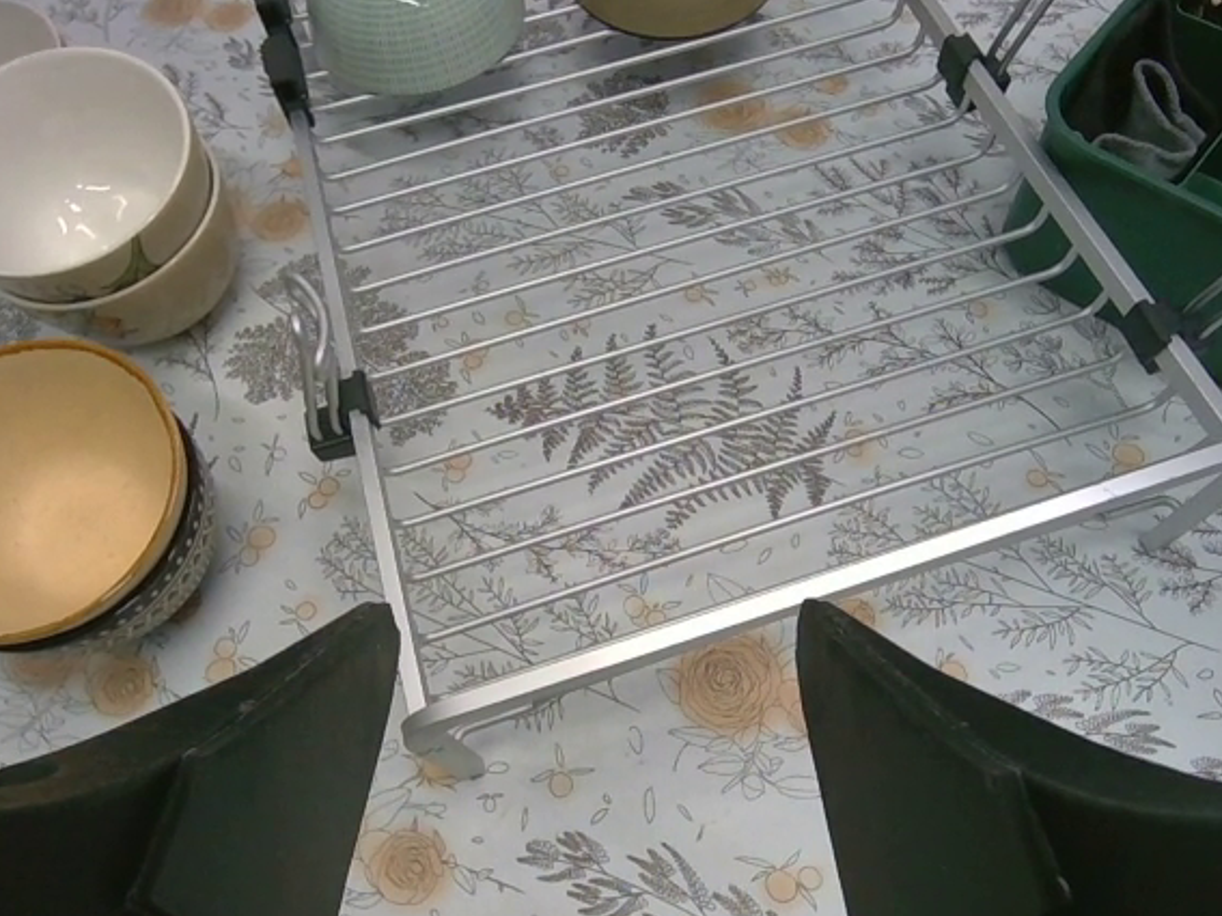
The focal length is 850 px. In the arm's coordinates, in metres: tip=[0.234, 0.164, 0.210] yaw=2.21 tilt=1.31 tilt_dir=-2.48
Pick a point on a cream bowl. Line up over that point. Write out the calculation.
Cream bowl: pixel (63, 169)
Going straight down, the gripper lands at: (637, 780)
Gap right in the picture ≈ -0.266 m
Gap up in the picture ≈ 0.270 m
Picture right, in the arm's axes = (cos(yaw), sin(yaw)) = (cos(2.21), sin(2.21)) = (-0.597, 0.803)
Picture up, in the arm's axes = (-sin(yaw), cos(yaw)) = (-0.803, -0.597)
Move = gap right × picture right + gap up × picture up = -0.266 × (-0.597, 0.803) + 0.270 × (-0.803, -0.597) = (-0.058, -0.375) m
Target = tip + move = (0.234, 0.164) + (-0.058, -0.375) = (0.176, -0.211) m
Length of the move = √((-0.058)² + (-0.375)²) = 0.379 m
Lined up before the move (within 0.02 m)? 0.379 ≥ 0.02, so no
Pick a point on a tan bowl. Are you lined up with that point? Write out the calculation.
Tan bowl: pixel (52, 481)
Going straight down, the gripper lands at: (637, 780)
Gap right in the picture ≈ -0.240 m
Gap up in the picture ≈ 0.114 m
Picture right, in the arm's axes = (cos(yaw), sin(yaw)) = (cos(2.21), sin(2.21)) = (-0.597, 0.803)
Picture up, in the arm's axes = (-sin(yaw), cos(yaw)) = (-0.803, -0.597)
Move = gap right × picture right + gap up × picture up = -0.240 × (-0.597, 0.803) + 0.114 × (-0.803, -0.597) = (0.052, -0.261) m
Target = tip + move = (0.234, 0.164) + (0.052, -0.261) = (0.286, -0.097) m
Length of the move = √(0.052² + (-0.261)²) = 0.266 m
Lined up (within 0.02 m)? 0.266 ≥ 0.02, so no
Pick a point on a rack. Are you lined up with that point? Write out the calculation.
Rack: pixel (656, 266)
Going straight down, the gripper lands at: (637, 780)
Gap right in the picture ≈ 0.013 m
Gap up in the picture ≈ 0.245 m
Picture right, in the arm's axes = (cos(yaw), sin(yaw)) = (cos(2.21), sin(2.21)) = (-0.597, 0.803)
Picture up, in the arm's axes = (-sin(yaw), cos(yaw)) = (-0.803, -0.597)
Move = gap right × picture right + gap up × picture up = 0.013 × (-0.597, 0.803) + 0.245 × (-0.803, -0.597) = (-0.204, -0.136) m
Target = tip + move = (0.234, 0.164) + (-0.204, -0.136) = (0.030, 0.028) m
Length of the move = √((-0.204)² + (-0.136)²) = 0.245 m
Lined up (within 0.02 m)? 0.245 ≥ 0.02, so no
